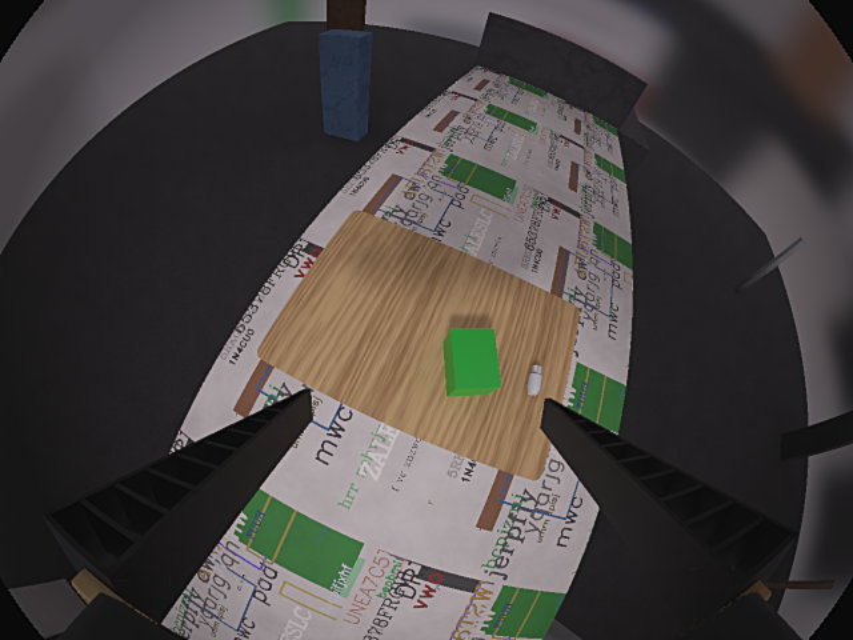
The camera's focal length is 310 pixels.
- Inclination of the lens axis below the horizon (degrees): 65
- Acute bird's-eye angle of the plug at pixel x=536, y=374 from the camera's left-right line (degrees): 73
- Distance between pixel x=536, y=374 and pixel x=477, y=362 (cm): 9.4
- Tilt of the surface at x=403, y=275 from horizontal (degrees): 0
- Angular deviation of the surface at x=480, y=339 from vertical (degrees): 90
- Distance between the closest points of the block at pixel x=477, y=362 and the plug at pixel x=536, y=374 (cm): 5.2
